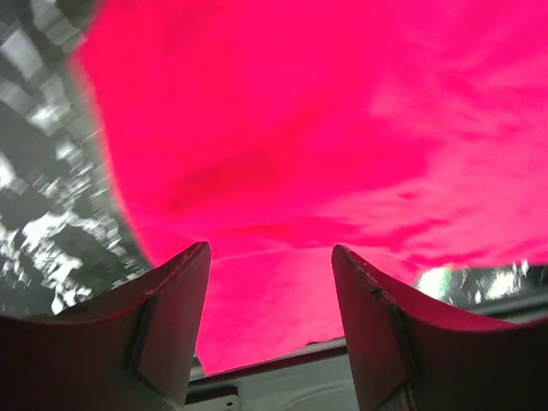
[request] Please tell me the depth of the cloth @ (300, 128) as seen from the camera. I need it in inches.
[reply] Roughly 8.1 in.
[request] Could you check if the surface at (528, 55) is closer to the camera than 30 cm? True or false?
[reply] True.
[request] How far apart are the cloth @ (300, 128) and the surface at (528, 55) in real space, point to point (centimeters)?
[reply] Roughly 16.5 cm.
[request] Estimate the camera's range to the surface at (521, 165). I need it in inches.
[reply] Roughly 10.8 in.
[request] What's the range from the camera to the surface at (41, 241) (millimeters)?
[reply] Roughly 212 mm.
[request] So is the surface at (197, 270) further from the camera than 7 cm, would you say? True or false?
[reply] True.
